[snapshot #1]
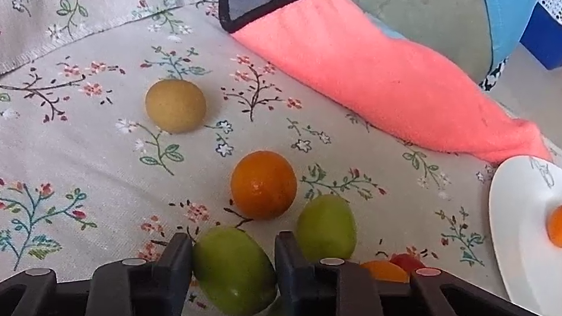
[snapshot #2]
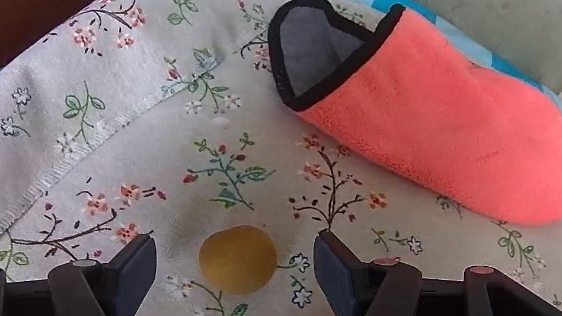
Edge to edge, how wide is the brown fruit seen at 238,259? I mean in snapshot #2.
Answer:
Looks like 3.1 centimeters.
